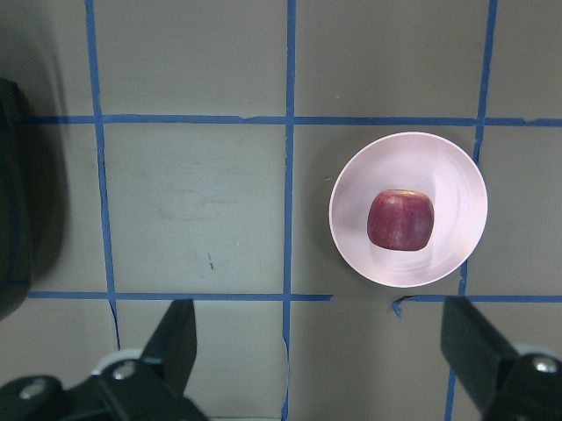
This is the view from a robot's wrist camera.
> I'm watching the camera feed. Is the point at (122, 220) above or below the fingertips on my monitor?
above
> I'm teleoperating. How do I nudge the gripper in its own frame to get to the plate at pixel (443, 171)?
right: 17.2 centimetres; up: 1.2 centimetres; forward: 36.4 centimetres
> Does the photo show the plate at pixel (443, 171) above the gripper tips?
yes
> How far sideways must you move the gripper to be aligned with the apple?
right: 10.7 centimetres
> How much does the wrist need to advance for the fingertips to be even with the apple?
about 30.0 centimetres
